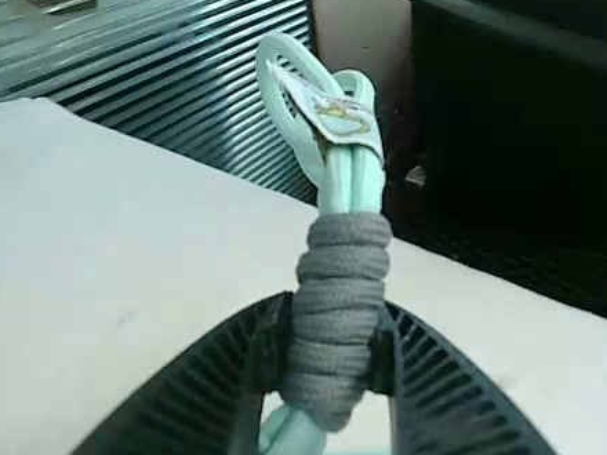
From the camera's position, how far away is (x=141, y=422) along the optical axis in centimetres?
9.5

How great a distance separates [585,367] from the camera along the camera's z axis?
422mm

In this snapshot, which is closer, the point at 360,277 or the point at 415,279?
the point at 360,277

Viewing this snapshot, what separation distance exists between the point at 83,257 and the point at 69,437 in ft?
0.526

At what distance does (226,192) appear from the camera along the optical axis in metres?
0.570

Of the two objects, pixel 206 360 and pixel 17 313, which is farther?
pixel 17 313

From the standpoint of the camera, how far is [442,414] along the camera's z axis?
97mm

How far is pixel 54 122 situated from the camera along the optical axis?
66.1 cm

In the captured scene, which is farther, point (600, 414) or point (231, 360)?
point (600, 414)

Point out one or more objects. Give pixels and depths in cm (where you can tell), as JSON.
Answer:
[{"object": "small tag", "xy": [345, 120], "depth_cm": 14.4}, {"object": "dark chair", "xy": [588, 156]}]

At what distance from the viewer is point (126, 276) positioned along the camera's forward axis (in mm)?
491

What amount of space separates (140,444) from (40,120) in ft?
2.097

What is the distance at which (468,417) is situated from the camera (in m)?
0.095

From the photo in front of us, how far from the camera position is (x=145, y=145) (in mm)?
632

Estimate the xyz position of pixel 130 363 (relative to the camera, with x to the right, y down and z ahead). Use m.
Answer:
(-0.115, 0.091, 0.429)

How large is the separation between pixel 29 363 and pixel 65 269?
0.089m

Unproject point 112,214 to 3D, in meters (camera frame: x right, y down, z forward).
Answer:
(-0.163, -0.011, 0.547)

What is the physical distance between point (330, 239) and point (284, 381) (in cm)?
3.2
